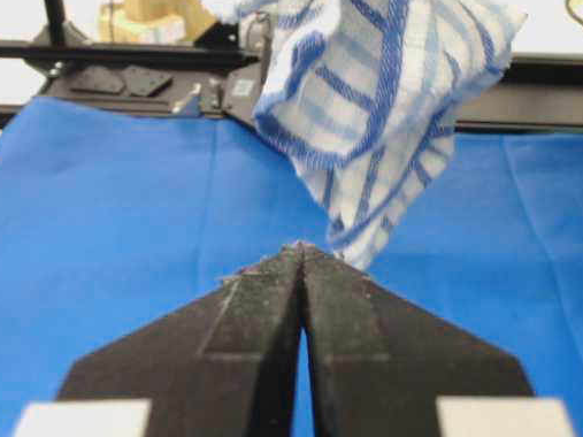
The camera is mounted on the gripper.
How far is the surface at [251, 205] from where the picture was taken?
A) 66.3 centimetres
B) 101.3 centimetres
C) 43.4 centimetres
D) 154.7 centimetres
A
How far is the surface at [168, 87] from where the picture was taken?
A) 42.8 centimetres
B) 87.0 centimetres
B
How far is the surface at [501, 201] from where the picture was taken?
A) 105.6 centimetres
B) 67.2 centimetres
B
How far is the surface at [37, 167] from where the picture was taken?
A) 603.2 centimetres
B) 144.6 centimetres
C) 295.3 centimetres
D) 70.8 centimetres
D
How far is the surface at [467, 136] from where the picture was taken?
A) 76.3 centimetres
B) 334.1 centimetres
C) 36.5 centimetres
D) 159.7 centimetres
A
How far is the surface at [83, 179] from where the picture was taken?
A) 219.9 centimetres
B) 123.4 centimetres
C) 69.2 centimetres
C
